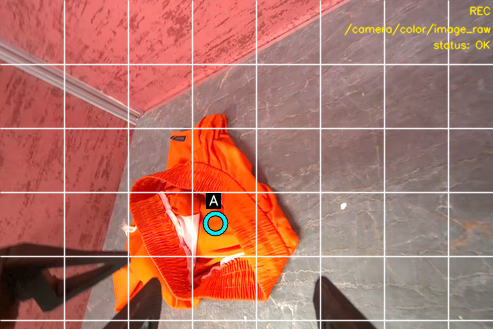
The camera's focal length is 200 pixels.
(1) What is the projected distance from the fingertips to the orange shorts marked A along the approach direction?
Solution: approx. 19 cm
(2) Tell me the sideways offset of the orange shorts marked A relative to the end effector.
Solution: left: 3 cm
